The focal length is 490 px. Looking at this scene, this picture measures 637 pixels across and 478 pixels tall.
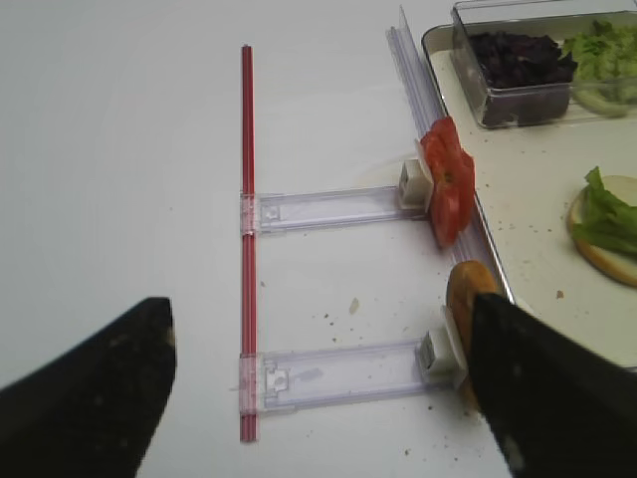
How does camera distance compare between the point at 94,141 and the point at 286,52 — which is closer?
the point at 94,141

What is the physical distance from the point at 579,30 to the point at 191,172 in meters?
0.409

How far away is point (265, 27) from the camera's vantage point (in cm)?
55.6

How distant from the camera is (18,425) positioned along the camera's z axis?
6.5 centimetres

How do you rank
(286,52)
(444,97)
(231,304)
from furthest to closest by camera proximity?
(286,52)
(444,97)
(231,304)

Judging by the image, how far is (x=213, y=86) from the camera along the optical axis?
0.502 meters

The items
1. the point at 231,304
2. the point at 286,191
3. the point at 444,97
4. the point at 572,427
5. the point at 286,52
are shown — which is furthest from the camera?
the point at 286,52

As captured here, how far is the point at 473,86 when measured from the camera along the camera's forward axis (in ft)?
1.517

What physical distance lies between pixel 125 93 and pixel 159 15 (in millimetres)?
133

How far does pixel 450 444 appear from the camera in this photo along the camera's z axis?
30.6cm

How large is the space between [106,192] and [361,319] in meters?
0.246

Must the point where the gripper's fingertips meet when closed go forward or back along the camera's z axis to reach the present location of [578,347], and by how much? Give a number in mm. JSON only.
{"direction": "back", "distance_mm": 31}

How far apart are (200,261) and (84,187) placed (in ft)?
0.443

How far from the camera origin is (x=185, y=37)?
54.9cm

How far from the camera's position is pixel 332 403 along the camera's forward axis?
32.1 cm

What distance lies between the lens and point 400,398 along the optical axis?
32.2 cm

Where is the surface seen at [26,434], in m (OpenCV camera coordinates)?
(-0.038, 0.028, 0.063)

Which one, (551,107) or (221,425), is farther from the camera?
(551,107)

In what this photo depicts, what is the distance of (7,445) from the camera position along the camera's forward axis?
2.35 inches

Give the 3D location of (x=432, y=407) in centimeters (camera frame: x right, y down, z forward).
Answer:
(7.3, 12.5, 31.8)

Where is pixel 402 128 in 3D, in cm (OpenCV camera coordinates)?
(7.8, -8.2, 46.1)

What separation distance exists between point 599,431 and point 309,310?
29.6 centimetres

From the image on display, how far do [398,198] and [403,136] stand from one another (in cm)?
7.5

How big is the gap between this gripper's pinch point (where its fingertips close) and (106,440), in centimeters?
5.3

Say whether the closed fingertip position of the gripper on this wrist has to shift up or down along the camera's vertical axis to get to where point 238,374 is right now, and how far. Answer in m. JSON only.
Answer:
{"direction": "down", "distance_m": 0.080}

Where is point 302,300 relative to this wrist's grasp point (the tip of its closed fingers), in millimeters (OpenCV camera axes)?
(-14, 35, 243)

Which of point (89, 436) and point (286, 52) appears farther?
point (286, 52)
